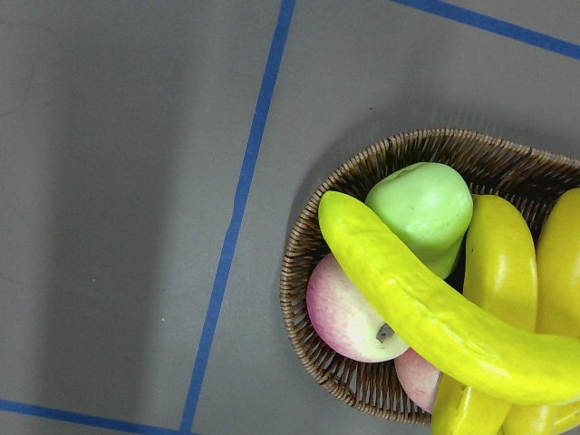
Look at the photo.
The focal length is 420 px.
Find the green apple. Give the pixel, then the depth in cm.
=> column 421, row 204, 26.8 cm
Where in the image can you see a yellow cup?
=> Yellow cup not found
